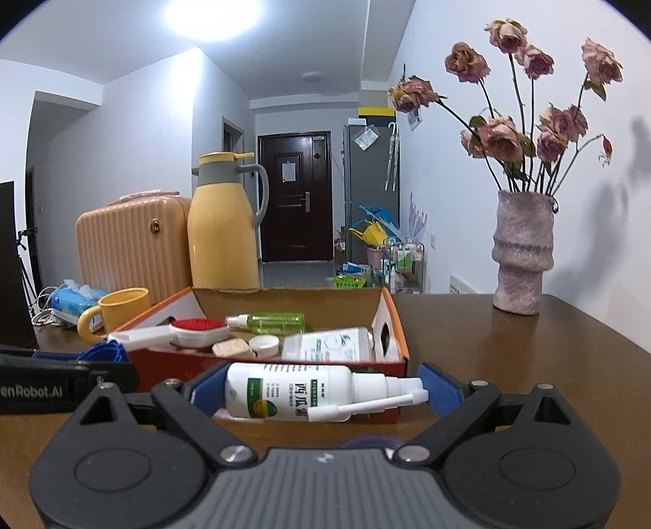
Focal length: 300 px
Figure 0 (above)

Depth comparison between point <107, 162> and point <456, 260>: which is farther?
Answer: point <107, 162>
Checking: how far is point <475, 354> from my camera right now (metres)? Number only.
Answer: 0.39
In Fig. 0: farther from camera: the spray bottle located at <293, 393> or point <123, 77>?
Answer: point <123, 77>
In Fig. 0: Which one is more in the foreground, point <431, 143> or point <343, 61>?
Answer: point <431, 143>
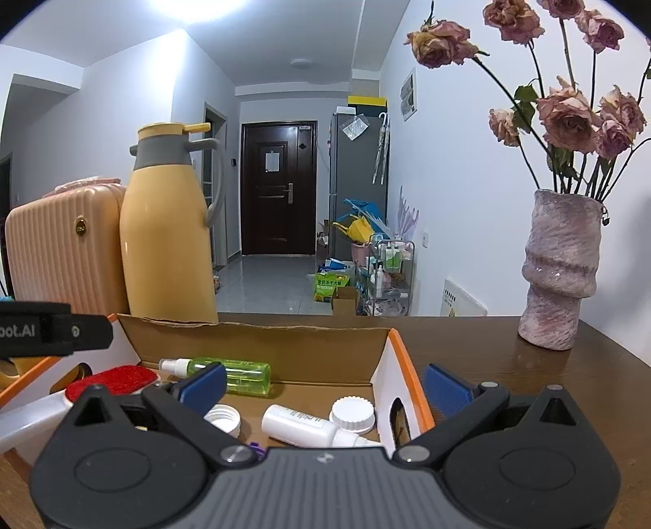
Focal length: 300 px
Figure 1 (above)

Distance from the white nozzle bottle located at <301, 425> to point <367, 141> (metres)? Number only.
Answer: 2.92
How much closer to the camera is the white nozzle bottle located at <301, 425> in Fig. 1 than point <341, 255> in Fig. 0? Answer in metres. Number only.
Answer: 3.64
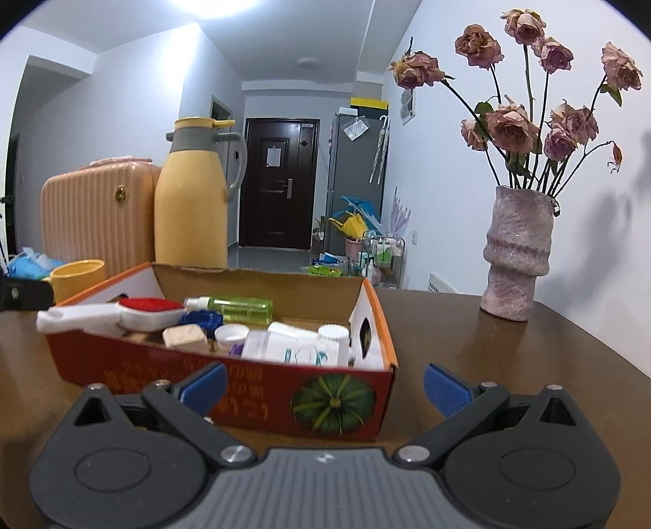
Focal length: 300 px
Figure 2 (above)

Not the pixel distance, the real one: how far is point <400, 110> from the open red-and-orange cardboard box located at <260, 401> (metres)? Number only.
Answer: 2.55
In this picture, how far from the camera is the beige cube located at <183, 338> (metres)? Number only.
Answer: 0.28
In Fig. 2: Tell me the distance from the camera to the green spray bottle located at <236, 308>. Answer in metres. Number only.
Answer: 0.39
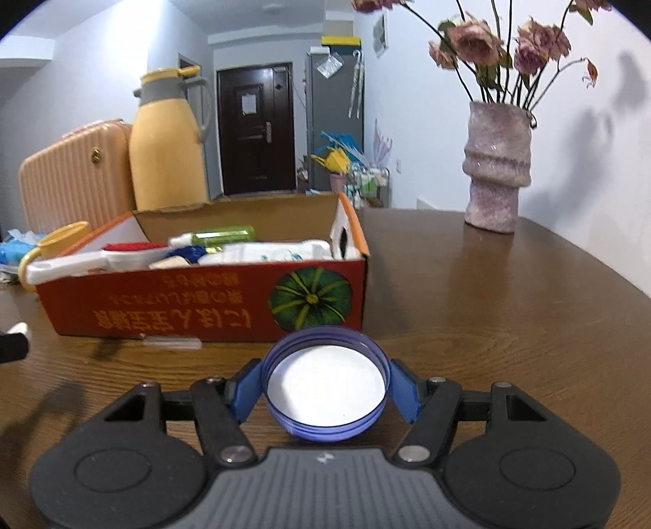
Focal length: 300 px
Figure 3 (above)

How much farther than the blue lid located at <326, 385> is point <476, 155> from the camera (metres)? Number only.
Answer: 0.32
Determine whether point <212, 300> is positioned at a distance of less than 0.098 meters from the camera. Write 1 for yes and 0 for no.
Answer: 0
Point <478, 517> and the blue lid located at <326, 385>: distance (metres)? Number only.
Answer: 0.10
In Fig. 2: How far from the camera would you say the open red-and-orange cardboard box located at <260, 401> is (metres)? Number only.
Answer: 0.20
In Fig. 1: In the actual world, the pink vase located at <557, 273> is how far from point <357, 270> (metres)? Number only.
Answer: 2.30
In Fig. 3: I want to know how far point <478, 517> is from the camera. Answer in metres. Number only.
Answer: 0.04
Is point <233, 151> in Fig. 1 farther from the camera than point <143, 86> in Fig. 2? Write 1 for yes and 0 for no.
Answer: 1
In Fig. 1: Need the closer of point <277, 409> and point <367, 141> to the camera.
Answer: point <277, 409>
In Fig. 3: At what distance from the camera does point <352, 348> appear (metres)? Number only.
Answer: 0.15
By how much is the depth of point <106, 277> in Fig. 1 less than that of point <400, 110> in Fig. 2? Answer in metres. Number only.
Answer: 1.74
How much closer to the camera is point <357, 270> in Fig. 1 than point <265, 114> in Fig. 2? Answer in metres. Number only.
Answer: 1.47
